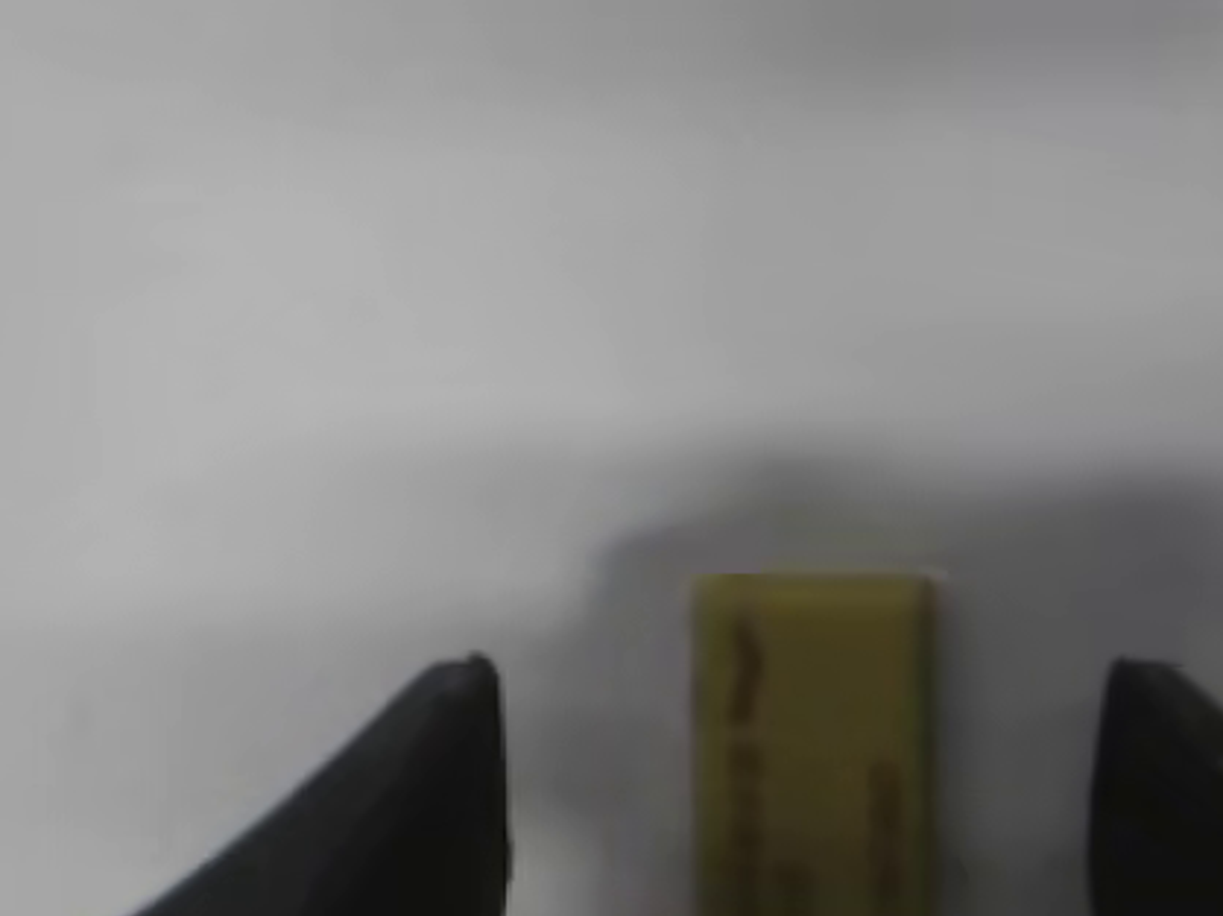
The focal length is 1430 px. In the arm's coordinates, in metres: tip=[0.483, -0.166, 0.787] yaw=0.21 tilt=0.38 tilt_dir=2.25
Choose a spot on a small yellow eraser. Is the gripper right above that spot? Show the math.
Small yellow eraser: pixel (814, 753)
Going straight down, the gripper lands at: (807, 724)
Error right in the picture: about 0.001 m
Error up in the picture: about -0.003 m
Picture right, in the arm's axes = (cos(yaw), sin(yaw)) = (cos(0.21), sin(0.21)) = (0.978, 0.208)
Picture up, in the arm's axes = (-sin(yaw), cos(yaw)) = (-0.208, 0.978)
Move = error right * picture right + error up * picture up = 0.001 * (0.978, 0.208) + (-0.003) * (-0.208, 0.978) = (0.002, -0.003) m
Target = tip + move = (0.483, -0.166) + (0.002, -0.003) = (0.485, -0.169) m
Distance to move = sqrt(0.002^2 + (-0.003)^2) = 0.004 m
Lined up (within 0.02 m)? 0.004 < 0.02, so yes
